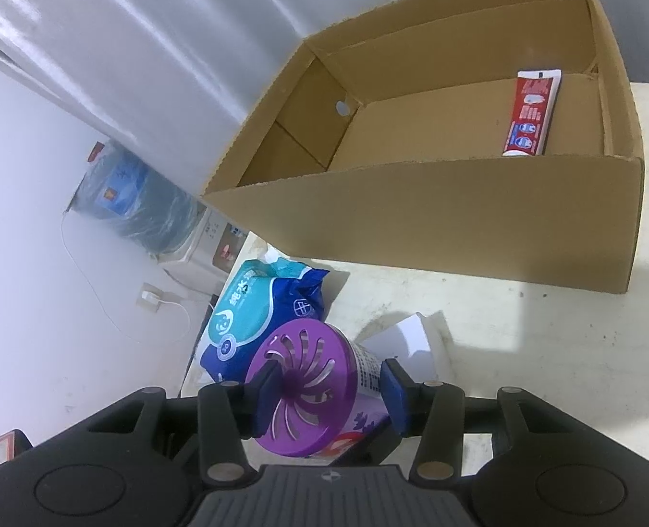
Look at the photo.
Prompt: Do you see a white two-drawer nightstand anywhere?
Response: no

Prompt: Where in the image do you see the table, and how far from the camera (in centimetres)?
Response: (622,363), 15 cm

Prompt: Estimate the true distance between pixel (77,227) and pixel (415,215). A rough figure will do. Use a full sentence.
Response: The segment joining pixel (77,227) and pixel (415,215) has a length of 107 cm.

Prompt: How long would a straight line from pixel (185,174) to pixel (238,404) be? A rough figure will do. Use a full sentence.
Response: The actual distance between pixel (185,174) and pixel (238,404) is close to 88 cm.

